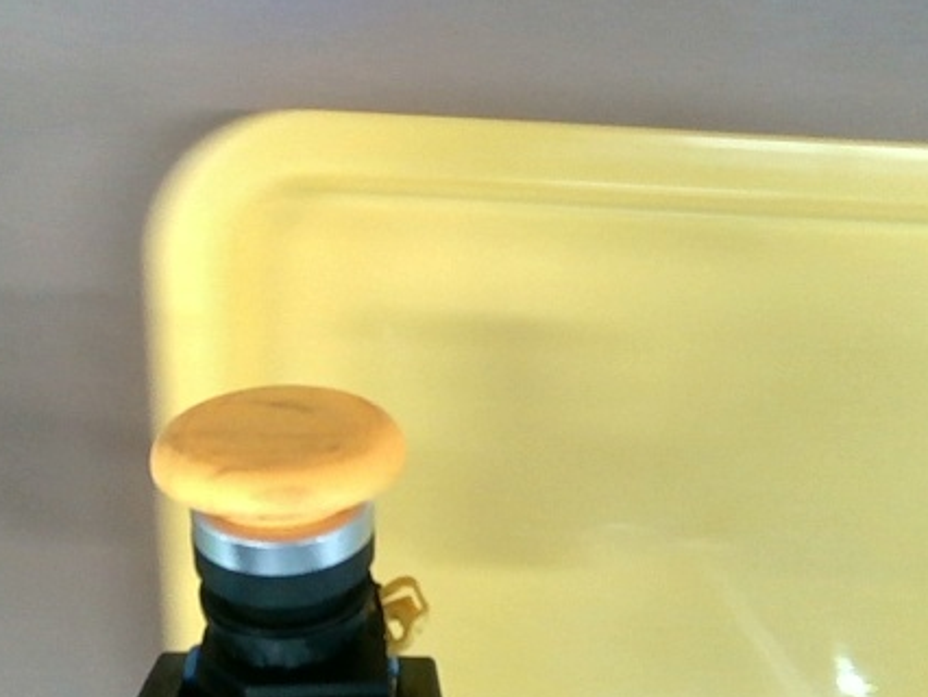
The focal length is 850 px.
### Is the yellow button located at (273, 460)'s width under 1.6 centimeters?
nope

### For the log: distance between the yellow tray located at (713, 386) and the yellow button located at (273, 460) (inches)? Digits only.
6.9

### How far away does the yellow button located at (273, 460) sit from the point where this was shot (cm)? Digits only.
12.2

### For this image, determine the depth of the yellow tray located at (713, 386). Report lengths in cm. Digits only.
25.0

